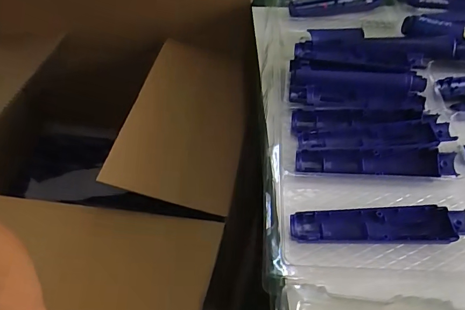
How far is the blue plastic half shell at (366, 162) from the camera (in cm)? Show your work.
Edge pixels: (295, 162), (454, 162)
Physical span ~ 17.1 cm
Span in pixels = 454 - 295 = 159 px
Focal length ~ 390 px
Distance = focal length * physical span / span in pixels = 390 * 17.1 / 159 = 41.9 cm
